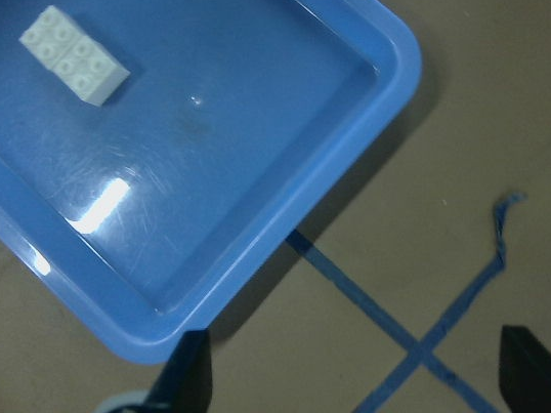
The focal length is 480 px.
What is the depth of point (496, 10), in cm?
30.6
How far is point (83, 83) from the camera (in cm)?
31.2
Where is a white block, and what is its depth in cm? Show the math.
Position in the image: (54, 39)
Opposite edges: (35, 22), (112, 91)
Size in the image = sqrt((112 - 35)**2 + (91 - 22)**2) = 103 px
True size ~ 6.8 cm
Depth = focal length * true size / size in the image = 480 * 6.8 / 103 = 31.7 cm
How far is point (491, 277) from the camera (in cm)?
29.5
